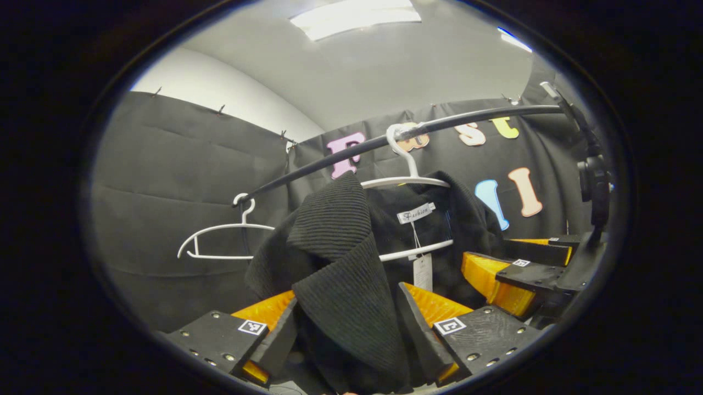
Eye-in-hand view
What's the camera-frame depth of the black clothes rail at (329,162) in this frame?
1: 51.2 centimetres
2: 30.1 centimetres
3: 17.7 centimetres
2
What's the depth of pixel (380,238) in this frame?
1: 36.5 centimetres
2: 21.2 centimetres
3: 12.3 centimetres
2
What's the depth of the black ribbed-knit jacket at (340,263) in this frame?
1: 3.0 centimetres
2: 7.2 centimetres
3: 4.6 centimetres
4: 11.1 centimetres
4
